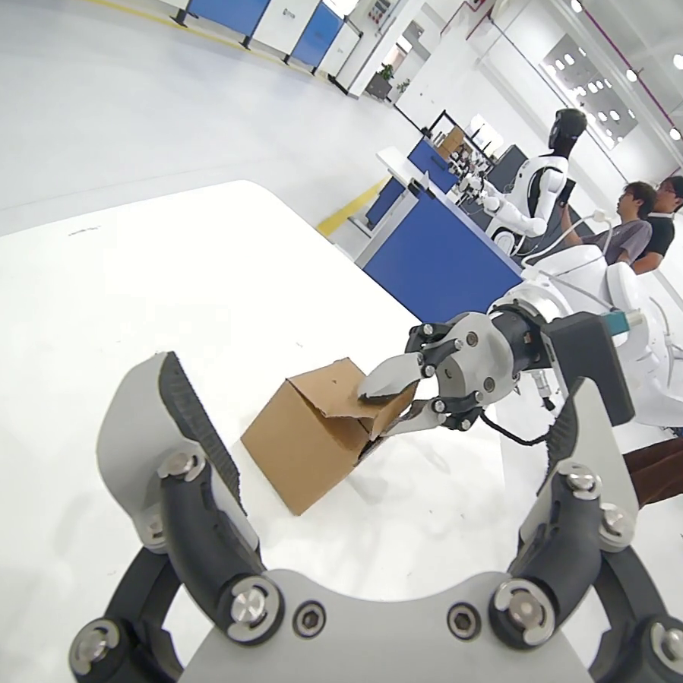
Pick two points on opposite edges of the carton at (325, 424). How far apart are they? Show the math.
True size ≈ 8.0 cm
Edge pixels: (282, 383), (362, 459)
Size in pixels = √((362 - 282)² + (459 - 383)²) = 110 px
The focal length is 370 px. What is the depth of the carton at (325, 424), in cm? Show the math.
Distance = focal length · true size / size in pixels = 370 · 8.0 / 110 = 26.9 cm
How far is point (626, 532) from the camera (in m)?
0.078
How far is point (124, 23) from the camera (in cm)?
243.7
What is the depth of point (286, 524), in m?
0.279
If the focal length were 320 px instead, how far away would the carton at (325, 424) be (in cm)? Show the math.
Distance = focal length · true size / size in pixels = 320 · 8.0 / 110 = 23.3 cm
